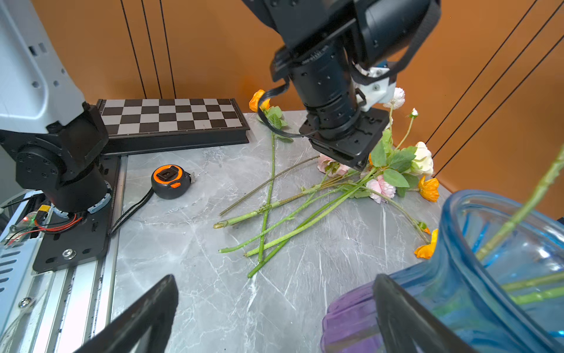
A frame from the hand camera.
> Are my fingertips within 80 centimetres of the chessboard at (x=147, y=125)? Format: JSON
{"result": true}
